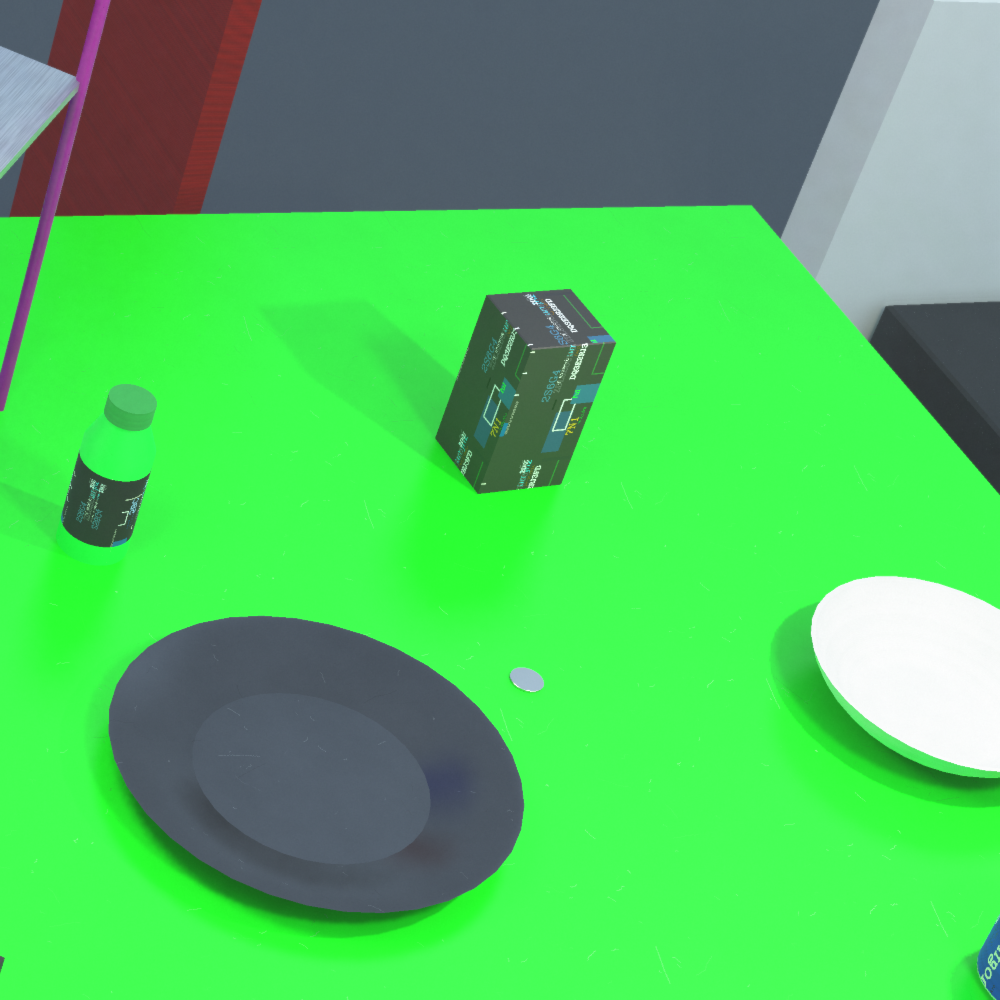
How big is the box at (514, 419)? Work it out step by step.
Real size ≈ 14.6 cm
Opposite edges: (489, 492), (561, 289)
Size in pixels = √((561 − 489)² + (492 − 289)²) = 215 px
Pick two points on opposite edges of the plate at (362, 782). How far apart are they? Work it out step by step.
Real size ≈ 25.0 cm
Opposite edges: (118, 681), (513, 846)
Size in pixels = √((513 − 118)² + (846 − 681)²) = 428 px
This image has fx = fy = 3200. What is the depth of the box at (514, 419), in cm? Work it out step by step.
Distance = focal length × real size ÷ size in pixels = 3200 × 14.6 ÷ 215 = 217.3 cm
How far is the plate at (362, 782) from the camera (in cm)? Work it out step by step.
Distance = focal length × real size ÷ size in pixels = 3200 × 25.0 ÷ 428 = 186.9 cm
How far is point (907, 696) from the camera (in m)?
2.127
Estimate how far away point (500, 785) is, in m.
1.910
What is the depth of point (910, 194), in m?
3.466
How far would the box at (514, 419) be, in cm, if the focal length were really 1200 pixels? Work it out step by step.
Distance = focal length × real size ÷ size in pixels = 1200 × 14.6 ÷ 215 = 81.5 cm
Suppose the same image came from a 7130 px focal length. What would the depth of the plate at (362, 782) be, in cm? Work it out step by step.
Distance = focal length × real size ÷ size in pixels = 7130 × 25.0 ÷ 428 = 416.5 cm
